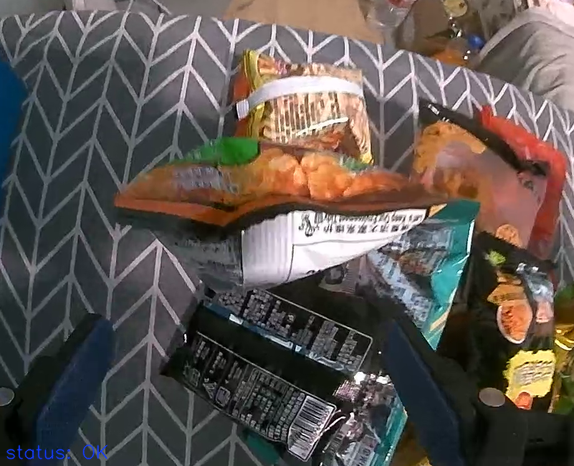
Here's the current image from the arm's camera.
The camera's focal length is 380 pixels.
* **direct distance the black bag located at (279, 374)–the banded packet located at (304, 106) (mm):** 130
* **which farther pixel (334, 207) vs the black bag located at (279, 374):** black bag located at (279, 374)
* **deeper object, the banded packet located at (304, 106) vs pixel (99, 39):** pixel (99, 39)
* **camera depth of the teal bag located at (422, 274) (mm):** 166
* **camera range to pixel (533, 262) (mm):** 173
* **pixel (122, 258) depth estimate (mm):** 208
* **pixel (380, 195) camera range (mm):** 90
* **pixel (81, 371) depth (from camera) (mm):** 85
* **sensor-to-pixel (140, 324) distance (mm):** 206
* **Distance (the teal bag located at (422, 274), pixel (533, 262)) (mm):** 71
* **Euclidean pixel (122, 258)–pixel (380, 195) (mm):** 169
